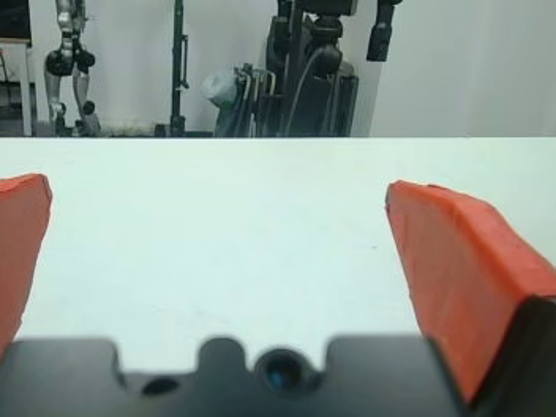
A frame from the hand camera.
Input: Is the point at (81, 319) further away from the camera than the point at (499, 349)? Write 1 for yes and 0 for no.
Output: 1
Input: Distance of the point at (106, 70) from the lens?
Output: 3207 mm
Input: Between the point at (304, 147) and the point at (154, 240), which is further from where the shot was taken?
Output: the point at (304, 147)
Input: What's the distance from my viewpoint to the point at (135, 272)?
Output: 304 mm
